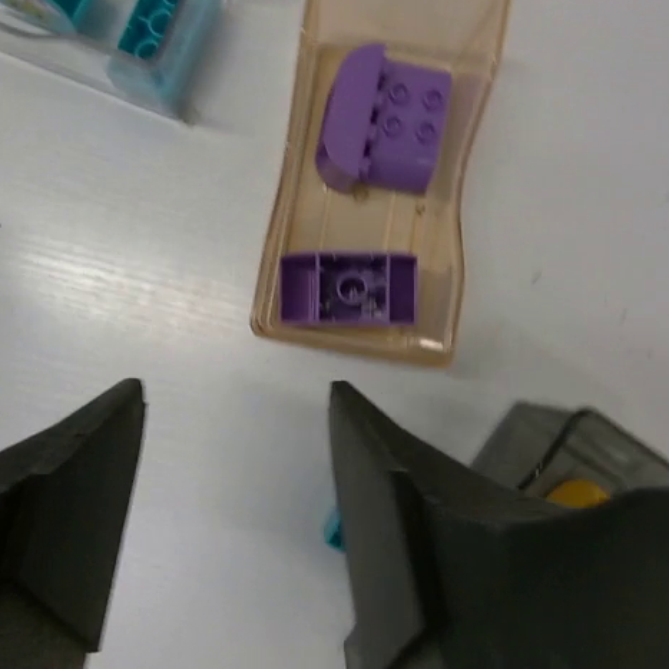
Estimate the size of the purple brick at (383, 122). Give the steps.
True span ≈ 5.6 cm
Opposite edges: (371, 184), (396, 62)
Span in the image = sqrt((396 - 371)^2 + (184 - 62)^2) = 125 px
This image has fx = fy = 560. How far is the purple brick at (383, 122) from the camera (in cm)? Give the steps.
Depth = focal length * true span / span in the image = 560 * 5.6 / 125 = 25.1 cm
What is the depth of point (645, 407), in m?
0.273
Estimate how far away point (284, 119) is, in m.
0.287
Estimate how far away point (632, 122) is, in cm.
27.8
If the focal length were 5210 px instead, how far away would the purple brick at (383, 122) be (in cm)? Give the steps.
Depth = focal length * true span / span in the image = 5210 * 5.6 / 125 = 233.4 cm
